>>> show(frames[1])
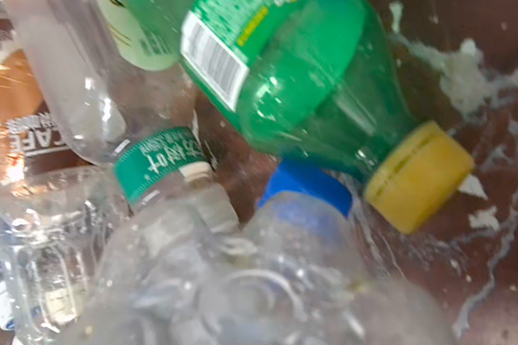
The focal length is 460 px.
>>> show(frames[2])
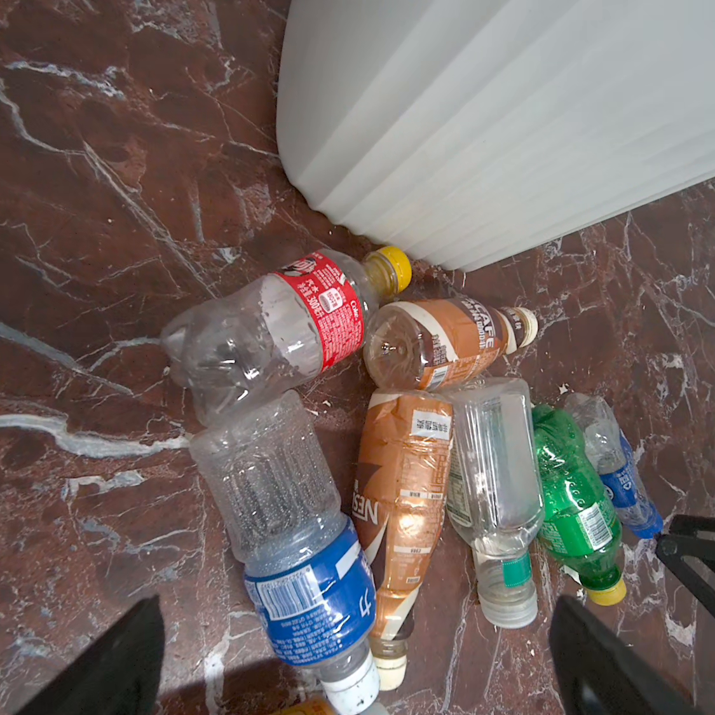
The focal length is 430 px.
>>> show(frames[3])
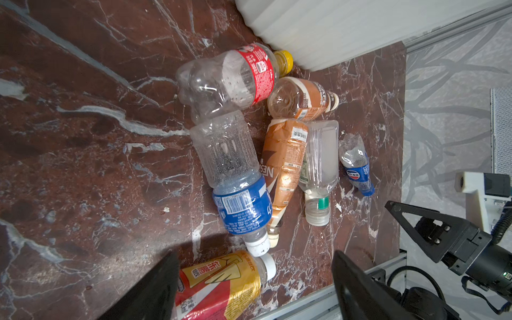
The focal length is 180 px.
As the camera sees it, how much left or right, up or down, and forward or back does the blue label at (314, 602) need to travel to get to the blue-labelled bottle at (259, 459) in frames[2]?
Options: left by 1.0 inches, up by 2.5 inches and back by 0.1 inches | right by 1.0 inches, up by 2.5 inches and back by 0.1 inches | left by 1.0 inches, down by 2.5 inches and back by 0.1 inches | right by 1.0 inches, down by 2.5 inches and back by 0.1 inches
left by 1.0 inches, up by 2.5 inches and back by 0.1 inches
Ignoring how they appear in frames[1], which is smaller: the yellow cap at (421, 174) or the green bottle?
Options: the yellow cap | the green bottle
the yellow cap
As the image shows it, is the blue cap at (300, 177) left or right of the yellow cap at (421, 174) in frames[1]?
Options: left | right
left
